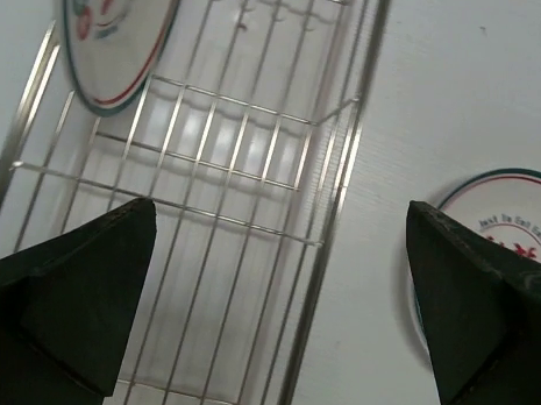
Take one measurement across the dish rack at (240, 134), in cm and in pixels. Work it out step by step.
True size ≈ 18.0 cm
Opposite edges: (24, 94), (348, 178)
Apparent size = √((348 - 24)² + (178 - 94)²) = 335 px
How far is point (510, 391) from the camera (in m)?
0.077
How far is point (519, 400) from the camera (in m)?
0.074
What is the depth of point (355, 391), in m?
0.385
